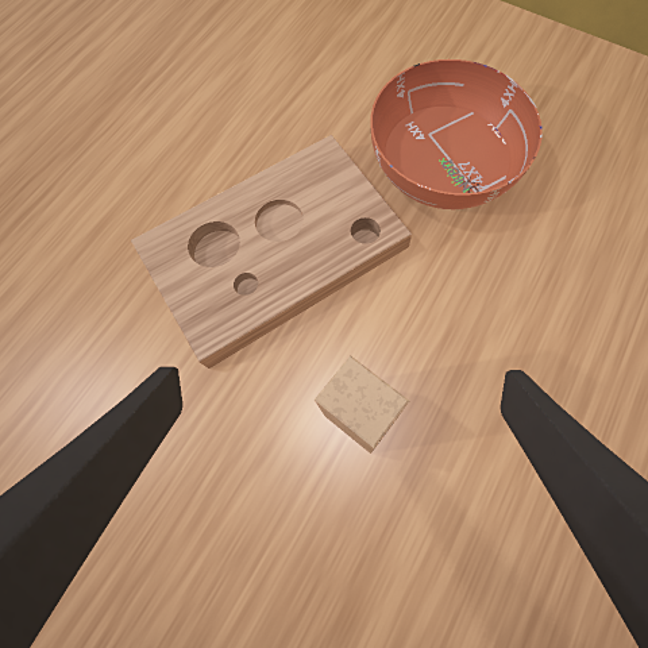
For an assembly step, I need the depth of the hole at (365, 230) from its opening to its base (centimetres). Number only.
1.2
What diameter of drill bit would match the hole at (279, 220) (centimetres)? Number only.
2.6
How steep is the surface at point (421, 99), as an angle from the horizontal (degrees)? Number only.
60
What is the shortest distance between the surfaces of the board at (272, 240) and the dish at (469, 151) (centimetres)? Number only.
0.9
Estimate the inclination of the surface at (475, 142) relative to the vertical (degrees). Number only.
90
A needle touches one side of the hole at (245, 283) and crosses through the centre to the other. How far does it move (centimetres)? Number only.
1.3
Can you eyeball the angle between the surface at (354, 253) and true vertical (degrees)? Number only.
90
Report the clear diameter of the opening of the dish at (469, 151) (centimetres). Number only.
9.1
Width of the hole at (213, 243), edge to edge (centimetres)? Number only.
2.7
